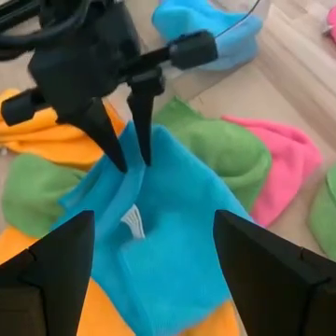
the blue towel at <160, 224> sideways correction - Right: 1.9 cm
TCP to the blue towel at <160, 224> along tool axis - 16.2 cm
